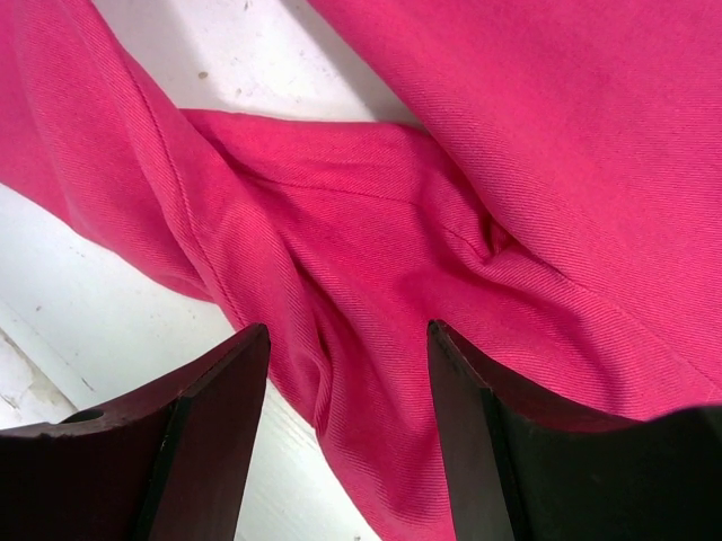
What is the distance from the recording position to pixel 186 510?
0.080 meters

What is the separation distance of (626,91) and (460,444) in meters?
0.210

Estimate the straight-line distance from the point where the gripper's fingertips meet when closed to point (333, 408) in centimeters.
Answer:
6.9

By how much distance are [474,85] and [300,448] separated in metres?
0.217

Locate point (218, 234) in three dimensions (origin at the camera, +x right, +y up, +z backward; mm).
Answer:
(-69, 18, -212)

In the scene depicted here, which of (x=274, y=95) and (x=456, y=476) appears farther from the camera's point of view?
(x=274, y=95)

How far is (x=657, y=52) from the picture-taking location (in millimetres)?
221

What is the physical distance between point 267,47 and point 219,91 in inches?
1.48

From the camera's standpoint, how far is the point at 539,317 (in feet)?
0.669

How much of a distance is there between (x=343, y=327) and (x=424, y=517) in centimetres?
9.1

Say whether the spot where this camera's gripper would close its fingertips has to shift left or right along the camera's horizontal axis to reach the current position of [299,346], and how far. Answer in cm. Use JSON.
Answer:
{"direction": "left", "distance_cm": 2.4}

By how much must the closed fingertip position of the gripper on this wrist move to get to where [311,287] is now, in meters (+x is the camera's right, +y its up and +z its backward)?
(-0.021, 0.012, -0.076)

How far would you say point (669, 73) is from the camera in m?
0.221

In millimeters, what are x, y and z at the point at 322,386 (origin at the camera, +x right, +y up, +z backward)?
(-19, -53, -209)

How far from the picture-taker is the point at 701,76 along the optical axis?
0.719 feet

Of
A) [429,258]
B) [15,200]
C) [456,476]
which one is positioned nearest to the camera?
[456,476]

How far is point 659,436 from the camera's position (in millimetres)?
38

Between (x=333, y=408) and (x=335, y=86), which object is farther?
(x=335, y=86)

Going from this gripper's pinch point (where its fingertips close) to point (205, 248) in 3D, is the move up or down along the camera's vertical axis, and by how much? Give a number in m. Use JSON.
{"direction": "up", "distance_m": 0.031}

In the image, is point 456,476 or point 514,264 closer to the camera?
point 456,476

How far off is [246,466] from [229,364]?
33 millimetres

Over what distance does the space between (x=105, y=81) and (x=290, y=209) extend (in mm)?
104

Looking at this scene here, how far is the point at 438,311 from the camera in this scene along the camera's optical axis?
21.9 cm

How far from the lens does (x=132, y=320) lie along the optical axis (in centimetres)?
27.0

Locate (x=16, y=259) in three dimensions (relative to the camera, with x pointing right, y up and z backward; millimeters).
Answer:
(-219, 9, -279)

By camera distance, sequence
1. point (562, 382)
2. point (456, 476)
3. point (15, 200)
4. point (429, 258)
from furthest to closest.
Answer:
point (15, 200)
point (429, 258)
point (562, 382)
point (456, 476)

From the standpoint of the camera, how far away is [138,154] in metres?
0.205
